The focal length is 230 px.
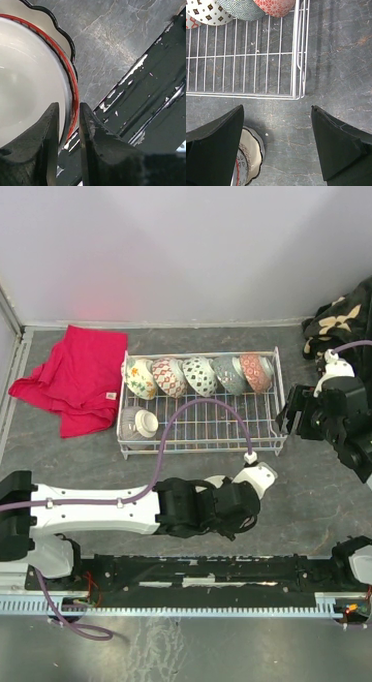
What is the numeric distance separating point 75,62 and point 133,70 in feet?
0.23

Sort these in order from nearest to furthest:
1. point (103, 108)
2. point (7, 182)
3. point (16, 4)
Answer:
point (7, 182)
point (16, 4)
point (103, 108)

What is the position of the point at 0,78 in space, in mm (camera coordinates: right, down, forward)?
(-65, -10, 152)

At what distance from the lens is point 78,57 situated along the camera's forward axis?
258 mm

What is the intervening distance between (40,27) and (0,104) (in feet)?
0.27

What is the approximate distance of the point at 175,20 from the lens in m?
0.27

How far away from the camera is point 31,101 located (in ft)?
0.52

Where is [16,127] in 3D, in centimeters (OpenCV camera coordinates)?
(-5.6, 2.5, 16.2)

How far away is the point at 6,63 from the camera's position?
0.481 ft

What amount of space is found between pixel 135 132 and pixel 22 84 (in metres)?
0.18

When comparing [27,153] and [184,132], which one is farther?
[184,132]

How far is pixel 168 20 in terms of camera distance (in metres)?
0.27

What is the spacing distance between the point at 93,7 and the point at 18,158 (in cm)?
21.8

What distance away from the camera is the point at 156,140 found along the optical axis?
29.2cm

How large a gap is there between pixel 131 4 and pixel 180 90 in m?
0.12

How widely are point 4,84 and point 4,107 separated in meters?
0.02

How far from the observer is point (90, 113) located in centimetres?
12.1

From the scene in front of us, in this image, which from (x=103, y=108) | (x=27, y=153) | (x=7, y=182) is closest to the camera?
(x=7, y=182)

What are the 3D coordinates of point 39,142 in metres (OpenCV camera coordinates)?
(-0.020, 0.018, 0.083)

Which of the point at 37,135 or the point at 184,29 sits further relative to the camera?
the point at 184,29

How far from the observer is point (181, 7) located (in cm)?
26.5

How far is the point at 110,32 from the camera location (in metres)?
0.26
